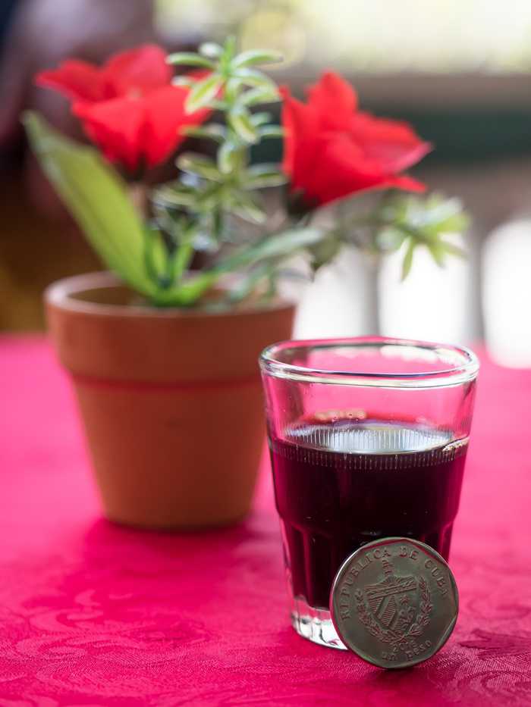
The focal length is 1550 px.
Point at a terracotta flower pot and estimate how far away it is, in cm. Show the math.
Pixel: (165, 400)
Endpoints: (102, 273), (227, 523)
Apparent size = √((227 − 102)² + (523 − 273)²) = 280 px
True size ≈ 7.5 cm
Distance from the camera = focal length × true size / apparent size = 1550 × 7.5 / 280 = 41.5 cm
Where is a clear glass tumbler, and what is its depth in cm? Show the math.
Pixel: (362, 453)
Endpoints: (301, 635), (401, 339)
Apparent size = √((401 − 301)² + (635 − 339)²) = 312 px
True size ≈ 6.9 cm
Distance from the camera = focal length × true size / apparent size = 1550 × 6.9 / 312 = 34.3 cm
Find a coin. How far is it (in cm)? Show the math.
Pixel: (394, 602)
Endpoints: (381, 666), (407, 539)
Apparent size = √((407 − 381)² + (666 − 539)²) = 130 px
True size ≈ 2.8 cm
Distance from the camera = focal length × true size / apparent size = 1550 × 2.8 / 130 = 33.4 cm
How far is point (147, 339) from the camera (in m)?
0.403
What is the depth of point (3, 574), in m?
0.377
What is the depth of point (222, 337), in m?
0.406
